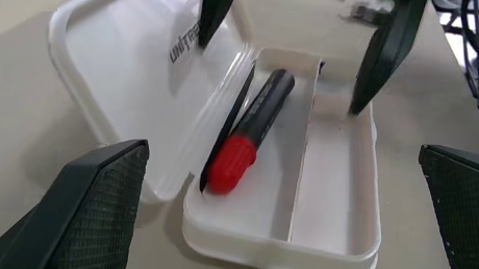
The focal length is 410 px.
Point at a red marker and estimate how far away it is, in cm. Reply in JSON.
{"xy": [237, 154], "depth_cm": 22.1}
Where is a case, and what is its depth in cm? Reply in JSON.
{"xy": [300, 217], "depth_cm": 20.3}
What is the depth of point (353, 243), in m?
0.194
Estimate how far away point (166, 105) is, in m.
0.214
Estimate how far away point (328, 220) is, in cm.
20.3
